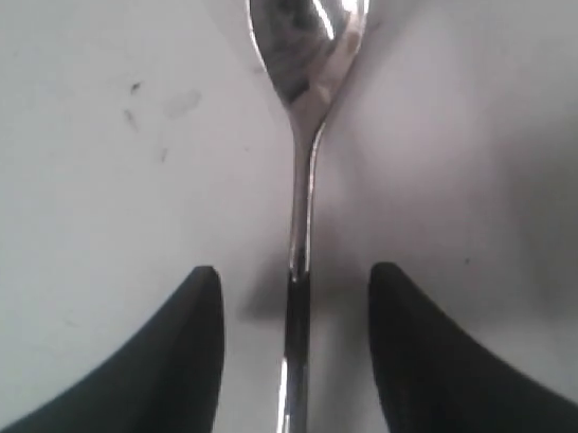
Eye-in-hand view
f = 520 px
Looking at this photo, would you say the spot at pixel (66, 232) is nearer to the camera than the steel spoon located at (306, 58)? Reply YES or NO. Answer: NO
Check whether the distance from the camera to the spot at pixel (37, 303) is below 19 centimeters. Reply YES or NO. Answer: YES
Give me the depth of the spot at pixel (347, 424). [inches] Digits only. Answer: 5.4
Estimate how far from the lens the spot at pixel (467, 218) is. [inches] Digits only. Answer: 5.4
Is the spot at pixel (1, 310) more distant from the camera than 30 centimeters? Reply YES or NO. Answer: NO
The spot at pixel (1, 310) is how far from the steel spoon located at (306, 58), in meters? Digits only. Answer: 0.111
